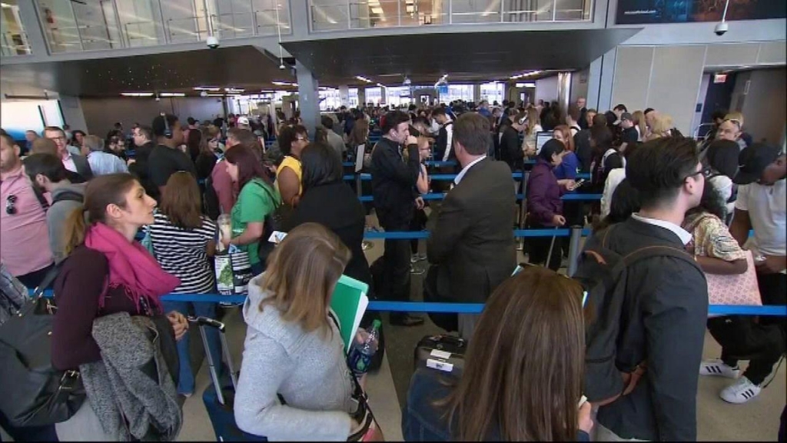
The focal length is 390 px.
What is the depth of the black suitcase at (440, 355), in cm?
172.7
